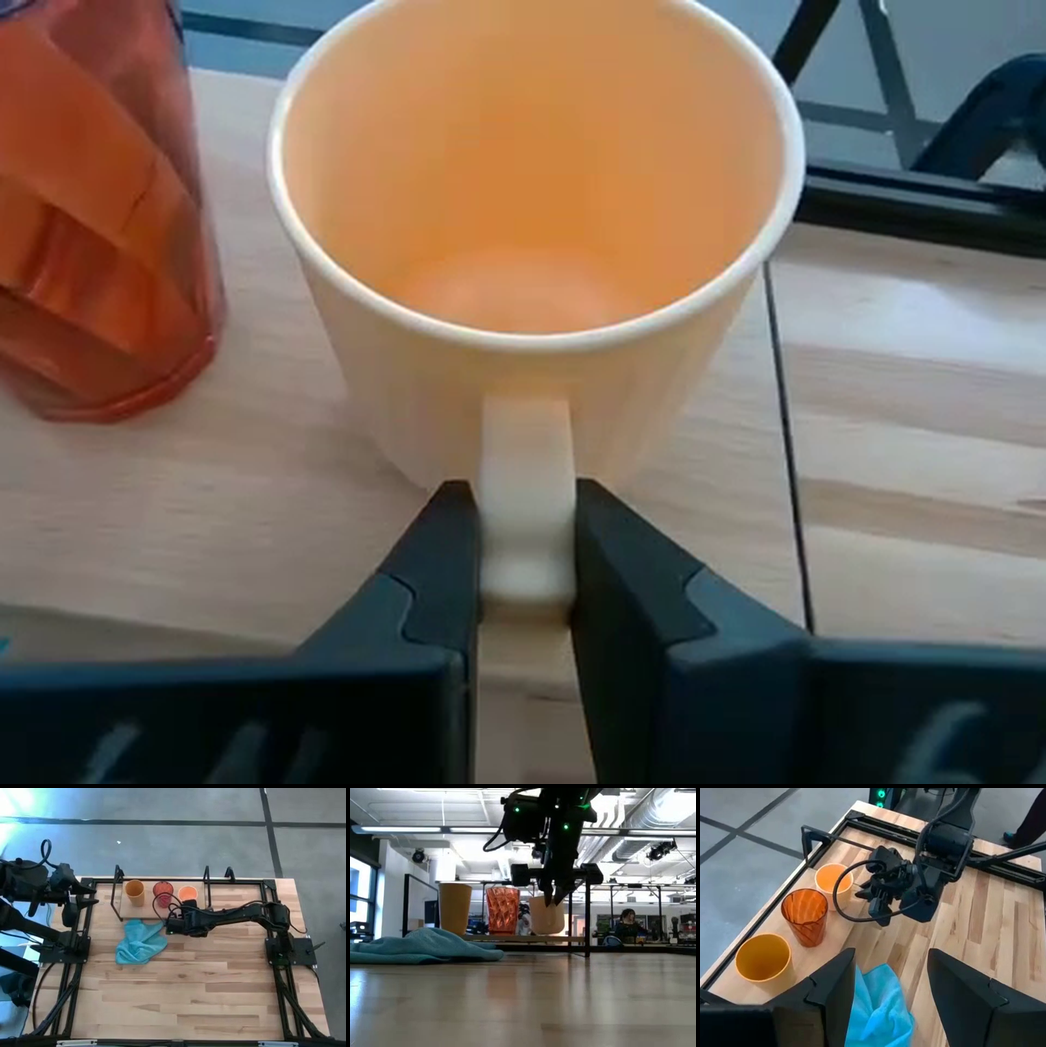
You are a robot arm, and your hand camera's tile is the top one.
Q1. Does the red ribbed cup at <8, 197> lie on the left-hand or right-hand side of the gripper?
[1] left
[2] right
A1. 1

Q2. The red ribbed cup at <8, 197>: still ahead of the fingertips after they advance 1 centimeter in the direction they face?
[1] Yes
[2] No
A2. 1

